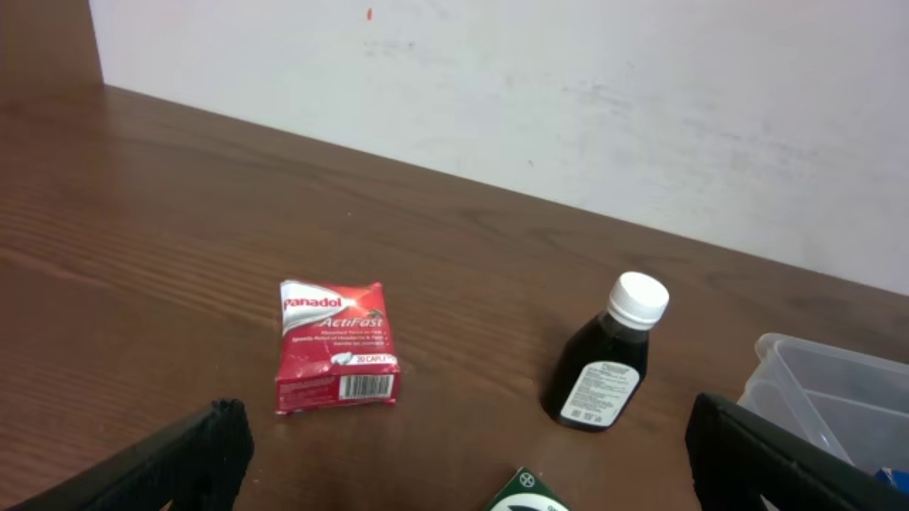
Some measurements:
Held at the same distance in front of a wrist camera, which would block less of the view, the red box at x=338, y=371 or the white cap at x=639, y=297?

the white cap

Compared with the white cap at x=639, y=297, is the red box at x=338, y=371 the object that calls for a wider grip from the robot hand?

yes

